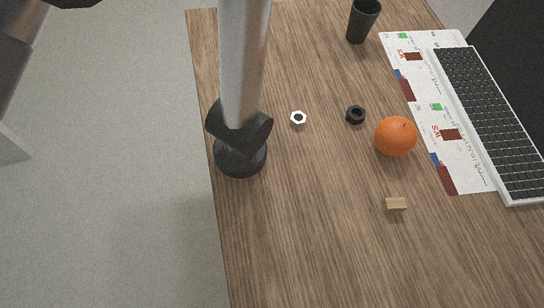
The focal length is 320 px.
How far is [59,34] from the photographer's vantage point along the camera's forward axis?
5.952 feet

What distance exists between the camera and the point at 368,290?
540 mm

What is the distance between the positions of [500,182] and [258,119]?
0.516 m

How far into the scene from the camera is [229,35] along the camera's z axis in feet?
1.188

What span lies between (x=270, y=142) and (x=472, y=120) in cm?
45.9

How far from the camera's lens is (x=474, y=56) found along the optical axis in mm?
814

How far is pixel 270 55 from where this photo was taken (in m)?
0.789

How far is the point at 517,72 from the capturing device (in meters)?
1.068

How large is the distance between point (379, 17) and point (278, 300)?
0.783 meters

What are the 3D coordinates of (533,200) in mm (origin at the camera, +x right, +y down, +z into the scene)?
(518, 91, 629)

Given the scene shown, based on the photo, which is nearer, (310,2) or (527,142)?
(527,142)

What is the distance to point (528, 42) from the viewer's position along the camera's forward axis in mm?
1015

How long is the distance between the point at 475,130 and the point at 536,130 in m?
0.535

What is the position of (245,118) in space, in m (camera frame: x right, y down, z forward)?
(-0.042, -0.054, 0.487)

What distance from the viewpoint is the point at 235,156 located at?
58.5 centimetres

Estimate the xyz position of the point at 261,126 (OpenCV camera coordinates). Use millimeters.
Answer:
(-17, -45, 509)

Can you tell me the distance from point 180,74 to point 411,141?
4.683 ft

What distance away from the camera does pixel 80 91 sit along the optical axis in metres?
1.633

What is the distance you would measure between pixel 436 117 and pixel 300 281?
487mm
